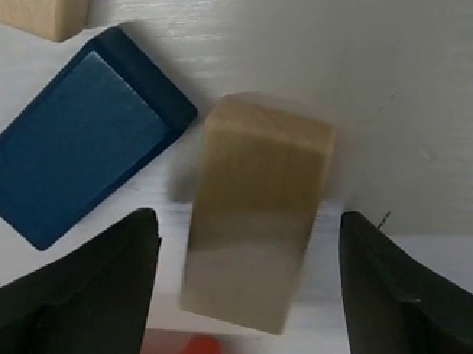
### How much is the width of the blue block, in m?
0.029

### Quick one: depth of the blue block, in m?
0.133

